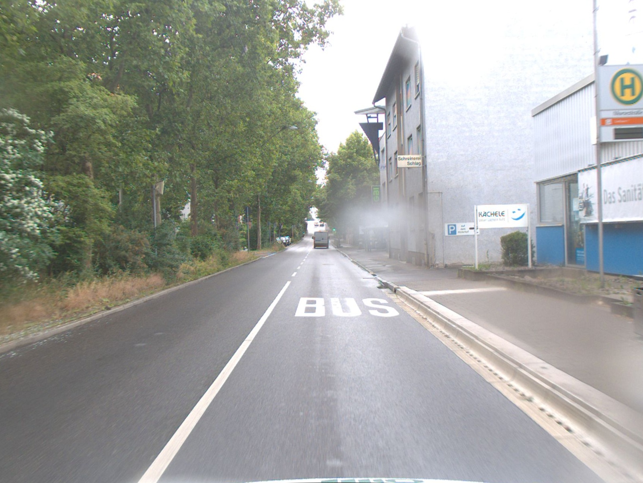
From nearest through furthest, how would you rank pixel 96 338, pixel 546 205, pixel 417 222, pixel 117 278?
pixel 96 338
pixel 117 278
pixel 546 205
pixel 417 222

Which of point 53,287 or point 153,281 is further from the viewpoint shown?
point 153,281

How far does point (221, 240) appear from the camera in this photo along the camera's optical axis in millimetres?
37079

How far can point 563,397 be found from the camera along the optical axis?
5.92 m

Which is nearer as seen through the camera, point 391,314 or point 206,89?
point 391,314

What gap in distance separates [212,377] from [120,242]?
11543 mm

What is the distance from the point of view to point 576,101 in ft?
62.1

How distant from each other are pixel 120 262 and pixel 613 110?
13594mm

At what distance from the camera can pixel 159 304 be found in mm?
15602

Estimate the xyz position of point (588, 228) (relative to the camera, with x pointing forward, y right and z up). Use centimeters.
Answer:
(2104, 876, 40)

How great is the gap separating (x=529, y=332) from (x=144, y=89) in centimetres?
1654

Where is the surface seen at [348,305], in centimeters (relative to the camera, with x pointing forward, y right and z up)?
(1445, 59, -136)

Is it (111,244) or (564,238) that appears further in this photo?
(564,238)

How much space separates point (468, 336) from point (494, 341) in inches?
46.1

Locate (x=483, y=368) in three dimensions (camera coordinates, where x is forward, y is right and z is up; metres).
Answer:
(7.58, 1.90, -1.42)

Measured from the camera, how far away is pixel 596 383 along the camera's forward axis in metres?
5.91

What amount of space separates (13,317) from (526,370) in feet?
26.3

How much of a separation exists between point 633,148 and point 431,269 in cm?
1146

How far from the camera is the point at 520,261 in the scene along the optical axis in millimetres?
21668

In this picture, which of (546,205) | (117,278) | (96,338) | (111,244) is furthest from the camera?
(546,205)

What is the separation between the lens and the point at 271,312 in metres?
13.3

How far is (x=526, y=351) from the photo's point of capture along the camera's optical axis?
7630 millimetres

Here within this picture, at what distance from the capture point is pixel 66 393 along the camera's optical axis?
21.8 feet
